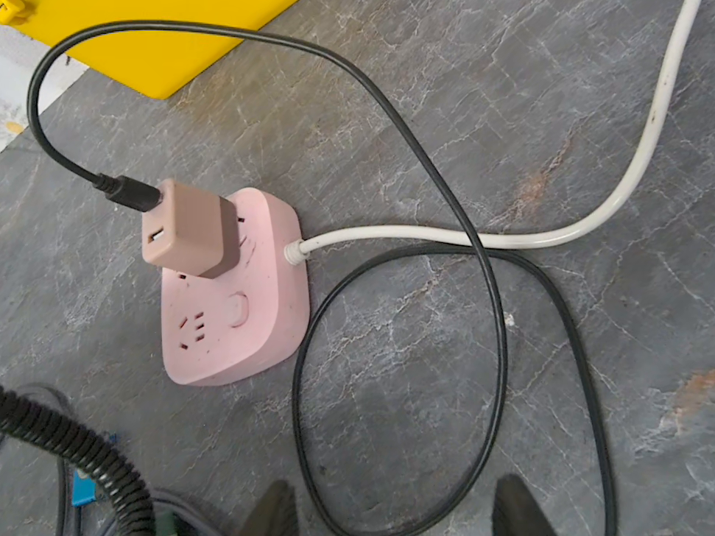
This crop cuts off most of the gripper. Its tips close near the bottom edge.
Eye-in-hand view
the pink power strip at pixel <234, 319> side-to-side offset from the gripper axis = 8.3 cm to the left
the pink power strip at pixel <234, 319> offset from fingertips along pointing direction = 15.8 cm
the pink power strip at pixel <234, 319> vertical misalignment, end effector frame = 7.4 cm down
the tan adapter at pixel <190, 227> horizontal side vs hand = Left
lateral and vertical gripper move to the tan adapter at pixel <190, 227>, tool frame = 10.4 cm to the left, then 2.8 cm down
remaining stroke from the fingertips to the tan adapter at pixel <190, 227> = 17.1 cm
